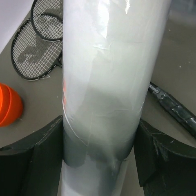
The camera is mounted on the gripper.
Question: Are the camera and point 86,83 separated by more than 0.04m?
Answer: yes

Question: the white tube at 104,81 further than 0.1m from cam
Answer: no

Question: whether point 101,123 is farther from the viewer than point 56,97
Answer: no

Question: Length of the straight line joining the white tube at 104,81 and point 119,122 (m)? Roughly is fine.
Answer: 0.03m

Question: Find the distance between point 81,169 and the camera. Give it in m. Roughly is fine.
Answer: 0.11m

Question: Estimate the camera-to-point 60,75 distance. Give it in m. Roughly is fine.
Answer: 0.40m

